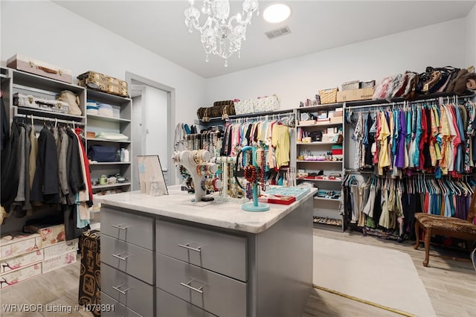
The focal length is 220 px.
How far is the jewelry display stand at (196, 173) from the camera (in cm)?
138.9
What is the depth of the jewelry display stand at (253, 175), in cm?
122.0
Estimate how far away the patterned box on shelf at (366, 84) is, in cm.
347.9
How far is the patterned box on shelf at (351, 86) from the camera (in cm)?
354.0
